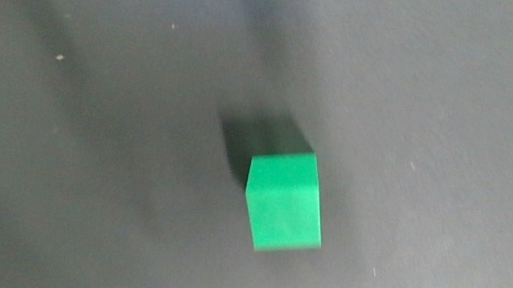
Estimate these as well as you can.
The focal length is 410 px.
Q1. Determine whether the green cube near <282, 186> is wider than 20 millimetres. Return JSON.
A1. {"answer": true}

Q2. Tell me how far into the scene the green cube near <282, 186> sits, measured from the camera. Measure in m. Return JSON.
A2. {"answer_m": 0.195}

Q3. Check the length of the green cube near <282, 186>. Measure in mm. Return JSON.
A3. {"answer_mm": 49}

